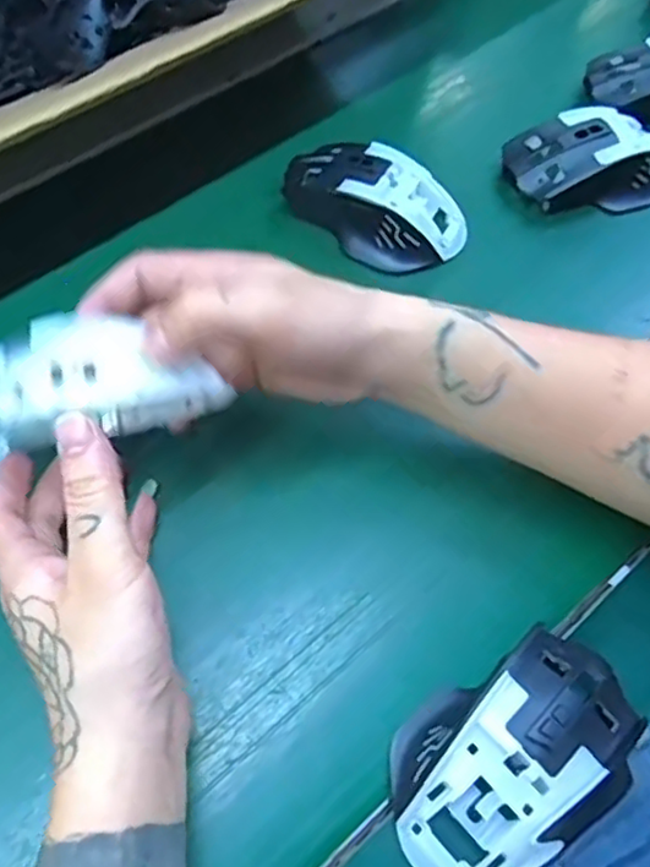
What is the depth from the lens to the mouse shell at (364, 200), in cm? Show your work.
Edges: (307, 152), (449, 261)
True size parallel to the image plane ~ 11.0 cm
Size in pixels = sqrt((449 - 307)**2 + (261 - 152)**2) = 179 px
Focal length ~ 730 px
Depth = focal length * true size / size in pixels = 730 * 11.0 / 179 = 44.9 cm
